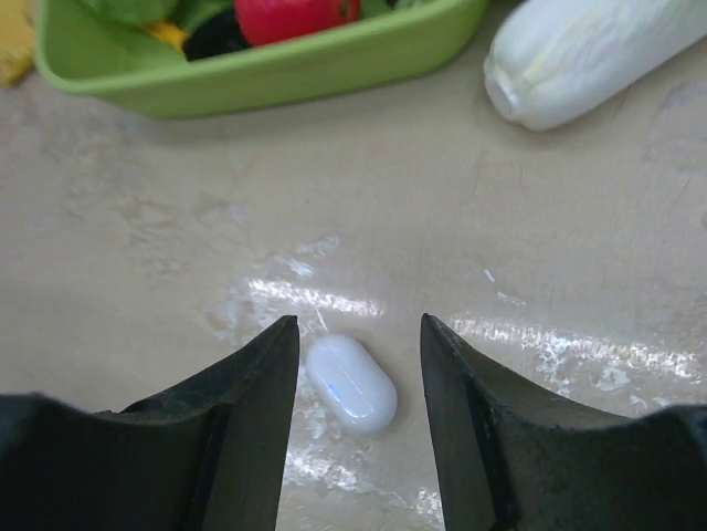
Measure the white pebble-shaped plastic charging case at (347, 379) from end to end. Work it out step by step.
Real size ≈ 6.5 cm
Opposite edges: (316, 341), (386, 425)
Size in pixels = sqrt((386 - 316)^2 + (425 - 341)^2) = 109 px
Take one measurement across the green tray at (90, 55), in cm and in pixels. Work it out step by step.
Real size ≈ 30.4 cm
Opposite edges: (37, 58), (452, 58)
Size in pixels = 452 - 37 = 415 px
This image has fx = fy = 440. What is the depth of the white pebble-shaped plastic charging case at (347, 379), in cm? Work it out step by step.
Distance from the camera = focal length * real size / size in pixels = 440 * 6.5 / 109 = 26.2 cm
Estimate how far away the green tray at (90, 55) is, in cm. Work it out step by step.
Distance from the camera = focal length * real size / size in pixels = 440 * 30.4 / 415 = 32.2 cm
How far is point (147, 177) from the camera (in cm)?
37.0
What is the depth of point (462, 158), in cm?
29.3
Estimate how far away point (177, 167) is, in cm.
36.3
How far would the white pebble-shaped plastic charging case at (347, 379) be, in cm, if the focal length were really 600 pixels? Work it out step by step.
Distance from the camera = focal length * real size / size in pixels = 600 * 6.5 / 109 = 35.8 cm
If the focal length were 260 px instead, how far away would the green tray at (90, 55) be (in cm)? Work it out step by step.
Distance from the camera = focal length * real size / size in pixels = 260 * 30.4 / 415 = 19.0 cm
